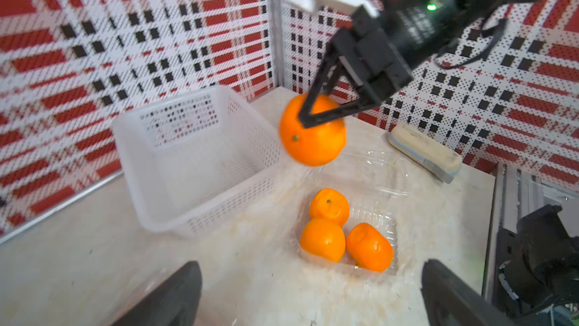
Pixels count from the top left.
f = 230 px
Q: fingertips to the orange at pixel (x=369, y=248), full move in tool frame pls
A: Measured from the fingertips in the tool frame, the orange at pixel (x=369, y=248) lies 3.5 inches to the right, 7.9 inches down and 7.1 inches forward.
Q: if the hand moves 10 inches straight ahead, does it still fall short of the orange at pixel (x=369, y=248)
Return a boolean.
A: false
